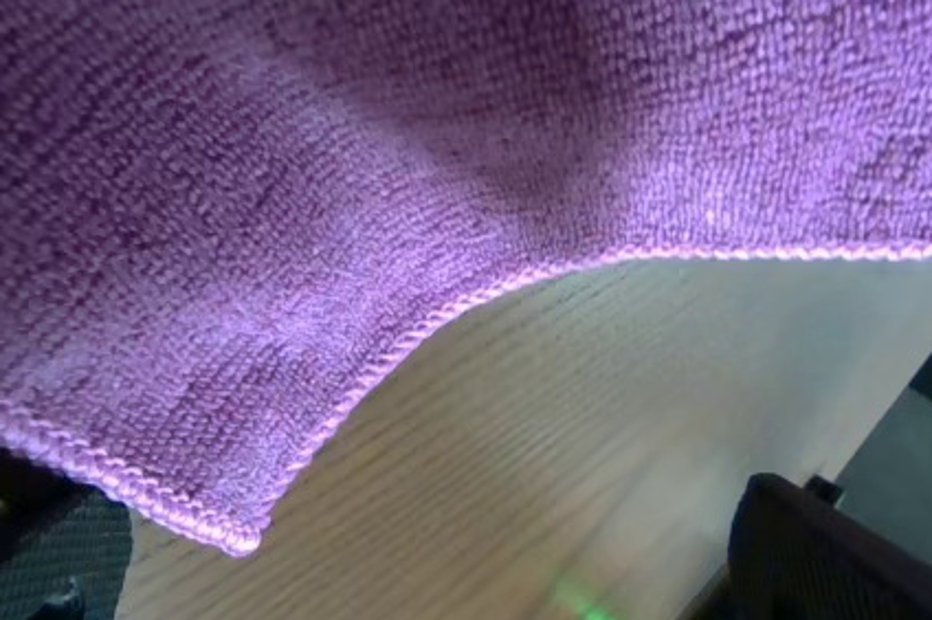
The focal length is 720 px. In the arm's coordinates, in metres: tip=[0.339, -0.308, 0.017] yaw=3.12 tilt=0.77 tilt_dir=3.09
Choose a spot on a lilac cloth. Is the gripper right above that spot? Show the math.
Lilac cloth: pixel (179, 117)
Going straight down, the gripper lands at: (322, 432)
Offset right in the image ≈ -0.013 m
Offset up in the image ≈ 0.051 m
Image right, in the arm's axes = (cos(yaw), sin(yaw)) = (cos(3.12), sin(3.12)) = (-1.000, 0.022)
Image up, in the arm's axes = (-sin(yaw), cos(yaw)) = (-0.022, -1.000)
Move = offset right × image right + offset up × image up = -0.013 × (-1.000, 0.022) + 0.051 × (-0.022, -1.000) = (0.012, -0.051) m
New position = tip + move = (0.339, -0.308) + (0.012, -0.051) = (0.351, -0.359) m
Length of the move = √(0.012² + (-0.051)²) = 0.052 m
Lined up (within 0.02 m)? 0.052 ≥ 0.02, so no
